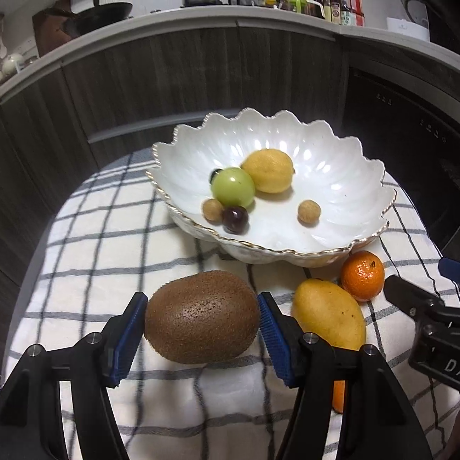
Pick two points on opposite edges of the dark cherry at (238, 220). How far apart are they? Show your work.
Actual size ≈ 2.7 cm
Edge pixels: (222, 220), (248, 220)
Size in pixels = 248 − 222 = 26 px
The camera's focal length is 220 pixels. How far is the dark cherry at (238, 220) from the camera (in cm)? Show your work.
Depth = focal length × actual size / size in pixels = 220 × 2.7 / 26 = 22.8 cm
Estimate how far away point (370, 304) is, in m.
0.160
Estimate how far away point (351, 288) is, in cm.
15.8
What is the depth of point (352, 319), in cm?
12.9
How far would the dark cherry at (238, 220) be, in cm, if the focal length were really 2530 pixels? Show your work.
Depth = focal length × actual size / size in pixels = 2530 × 2.7 / 26 = 262.7 cm
